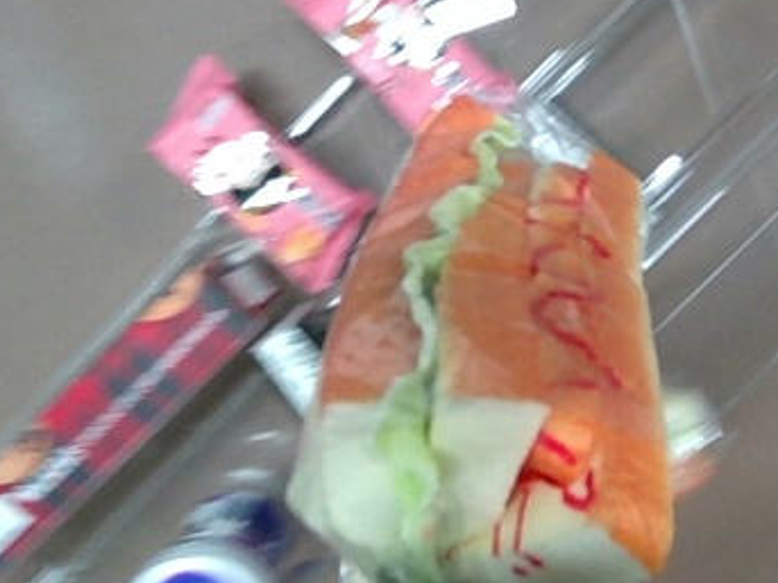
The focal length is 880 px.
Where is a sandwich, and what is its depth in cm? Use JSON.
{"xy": [486, 452], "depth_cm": 12.1}
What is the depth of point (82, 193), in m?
0.503
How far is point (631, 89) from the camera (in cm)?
51.1
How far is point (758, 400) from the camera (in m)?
0.538
